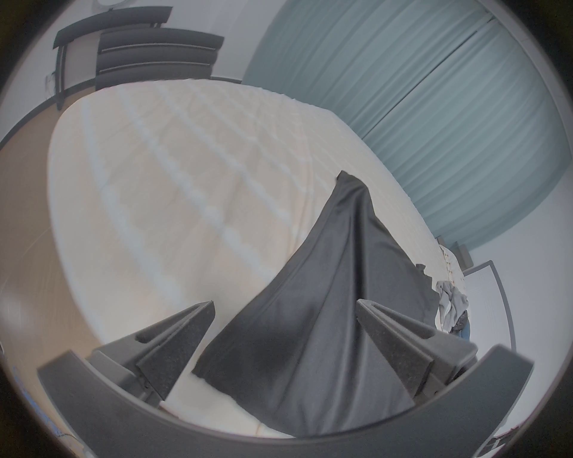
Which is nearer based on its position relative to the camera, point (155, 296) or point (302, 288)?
point (155, 296)

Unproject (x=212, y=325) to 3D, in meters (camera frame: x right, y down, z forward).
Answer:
(-0.059, 0.079, 0.106)

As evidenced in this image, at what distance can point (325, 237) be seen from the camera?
212 millimetres

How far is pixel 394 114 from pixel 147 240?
1.651 m

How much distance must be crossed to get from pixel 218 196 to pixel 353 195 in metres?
0.261

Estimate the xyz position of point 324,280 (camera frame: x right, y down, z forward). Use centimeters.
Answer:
(4.6, 6.1, 17.5)

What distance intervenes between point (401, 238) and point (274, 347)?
49.0 centimetres

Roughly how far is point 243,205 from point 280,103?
18.80 inches

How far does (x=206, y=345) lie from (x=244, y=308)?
1.76 inches

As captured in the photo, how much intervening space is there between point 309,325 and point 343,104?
1.656 m

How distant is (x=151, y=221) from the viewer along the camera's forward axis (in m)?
0.115

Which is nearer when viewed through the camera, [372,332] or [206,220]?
[372,332]

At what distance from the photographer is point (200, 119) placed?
203 millimetres

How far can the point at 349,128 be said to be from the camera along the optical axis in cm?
99.0

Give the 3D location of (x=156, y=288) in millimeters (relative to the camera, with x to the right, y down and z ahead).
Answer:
(-104, 48, 97)

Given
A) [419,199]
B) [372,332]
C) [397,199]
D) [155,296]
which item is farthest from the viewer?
[419,199]

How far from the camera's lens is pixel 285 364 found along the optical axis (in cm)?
11.2

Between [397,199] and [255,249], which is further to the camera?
[397,199]

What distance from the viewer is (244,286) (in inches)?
5.27

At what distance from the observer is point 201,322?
76 mm

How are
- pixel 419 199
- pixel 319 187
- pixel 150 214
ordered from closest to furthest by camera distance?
pixel 150 214
pixel 319 187
pixel 419 199

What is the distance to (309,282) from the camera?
163mm

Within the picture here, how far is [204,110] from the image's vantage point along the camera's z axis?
0.719ft
